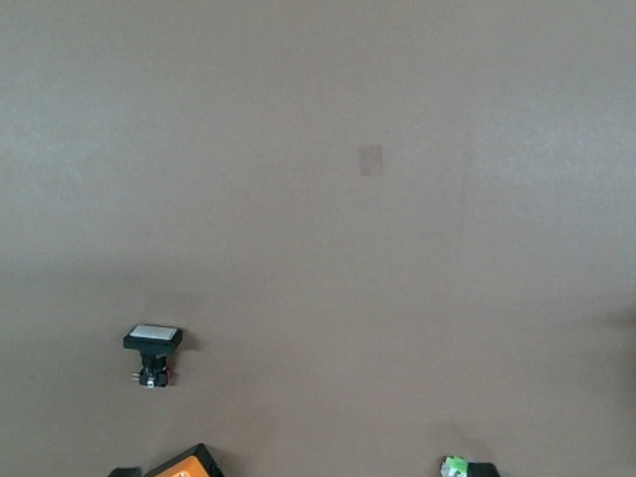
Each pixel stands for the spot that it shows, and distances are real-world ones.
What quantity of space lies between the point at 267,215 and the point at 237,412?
21.1 cm

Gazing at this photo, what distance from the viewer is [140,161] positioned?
561 mm

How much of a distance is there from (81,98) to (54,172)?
8.0cm

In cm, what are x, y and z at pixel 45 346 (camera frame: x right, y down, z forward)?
(-28.6, 11.4, 57.9)

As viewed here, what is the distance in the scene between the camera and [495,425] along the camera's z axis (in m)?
0.56

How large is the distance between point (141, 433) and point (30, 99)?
361mm

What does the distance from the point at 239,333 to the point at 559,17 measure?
44.6cm

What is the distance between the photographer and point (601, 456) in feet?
1.82

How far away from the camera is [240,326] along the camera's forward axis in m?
0.57

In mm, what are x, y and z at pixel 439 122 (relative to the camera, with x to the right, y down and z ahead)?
(120, -115, 543)

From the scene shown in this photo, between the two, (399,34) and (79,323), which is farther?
(79,323)

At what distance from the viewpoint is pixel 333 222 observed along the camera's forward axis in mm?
555

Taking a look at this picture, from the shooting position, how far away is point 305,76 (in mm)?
547

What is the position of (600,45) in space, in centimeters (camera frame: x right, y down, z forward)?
(27.6, -18.8, 53.0)

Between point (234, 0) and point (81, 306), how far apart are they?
34.5cm

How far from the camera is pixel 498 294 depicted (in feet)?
1.81

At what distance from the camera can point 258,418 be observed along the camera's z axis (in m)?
0.57

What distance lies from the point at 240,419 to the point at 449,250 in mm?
282

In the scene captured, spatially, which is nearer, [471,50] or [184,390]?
[471,50]

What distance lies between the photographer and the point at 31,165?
22.32 inches
